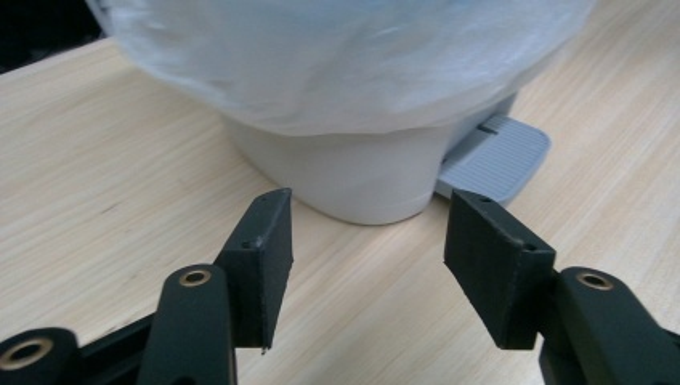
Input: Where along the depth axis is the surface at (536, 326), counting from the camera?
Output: Along the camera's viewing axis, the surface at (536, 326) is 7.2 centimeters out.
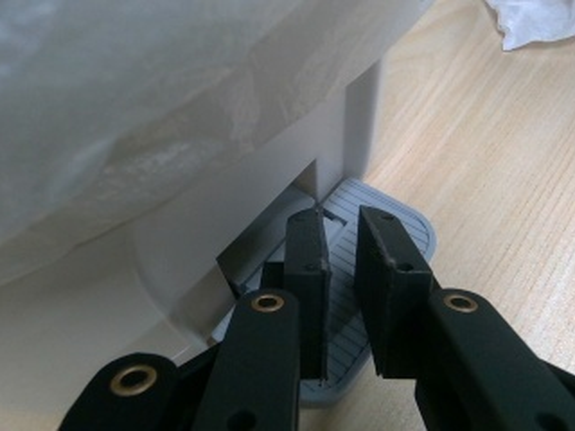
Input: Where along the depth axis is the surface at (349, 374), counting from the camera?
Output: Along the camera's viewing axis, the surface at (349, 374) is 10.1 centimeters out.
